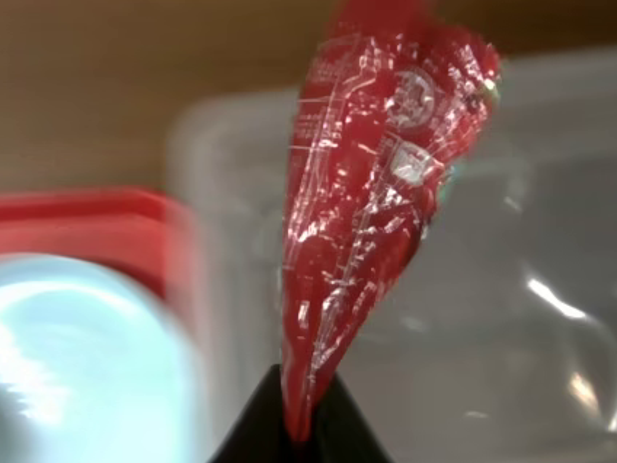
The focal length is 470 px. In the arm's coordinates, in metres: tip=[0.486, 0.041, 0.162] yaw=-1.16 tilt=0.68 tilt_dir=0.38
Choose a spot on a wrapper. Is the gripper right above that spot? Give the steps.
Wrapper: pixel (371, 104)
Spot straight below the gripper: (300, 385)
Offset right in the image: about 0.013 m
Offset up in the image: about 0.052 m
Image right, in the arm's axes = (cos(yaw), sin(yaw)) = (cos(-1.16), sin(-1.16)) = (0.399, -0.917)
Image up, in the arm's axes = (-sin(yaw), cos(yaw)) = (0.917, 0.399)
Move = offset right * image right + offset up * image up = 0.013 * (0.399, -0.917) + 0.052 * (0.917, 0.399) = (0.053, 0.009) m
Target = tip + move = (0.486, 0.041) + (0.053, 0.009) = (0.539, 0.050) m
Length of the move = sqrt(0.053^2 + 0.009^2) = 0.054 m
Lined up (within 0.02 m)? 0.054 >= 0.02, so no
